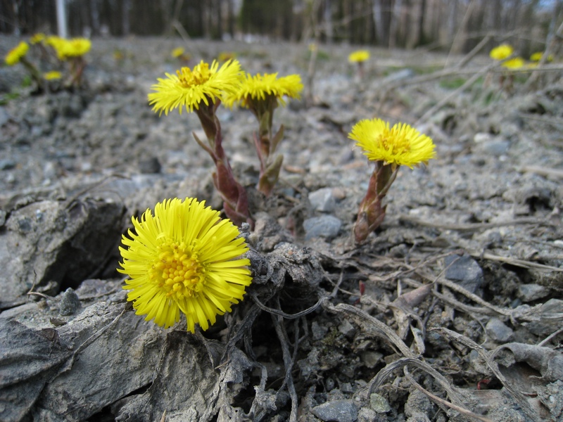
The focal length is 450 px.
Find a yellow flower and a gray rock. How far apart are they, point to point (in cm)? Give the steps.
Yellow flower: at (184, 264), depth: about 10.3 cm
Gray rock: at (464, 271), depth: about 14.2 cm
Gap in the image plane: about 8.0 cm
Depth gap = 14.2 - 10.3 = 3.9 cm
Distance = sqrt(gap in the image plane^2 + depth gap^2) = sqrt(8.0^2 + 3.9^2) = 8.9 cm
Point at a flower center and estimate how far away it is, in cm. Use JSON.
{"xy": [177, 271], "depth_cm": 10.3}
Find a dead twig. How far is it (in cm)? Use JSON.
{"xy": [475, 225], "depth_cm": 16.2}
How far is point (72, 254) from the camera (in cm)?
15.5
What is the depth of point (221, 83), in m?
0.132
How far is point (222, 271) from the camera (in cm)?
10.5
